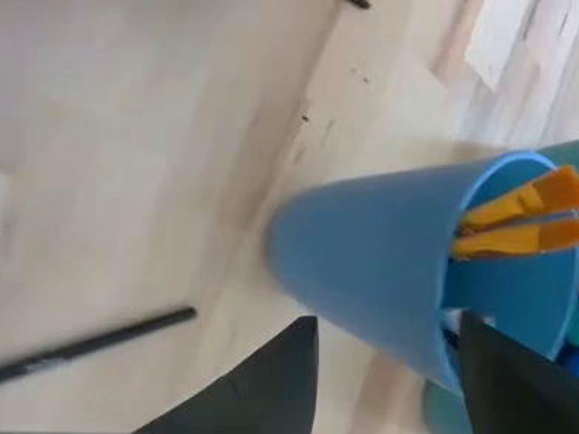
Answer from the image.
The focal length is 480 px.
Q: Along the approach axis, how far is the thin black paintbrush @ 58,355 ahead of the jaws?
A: About 6.4 cm, forward only.
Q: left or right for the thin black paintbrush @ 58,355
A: left
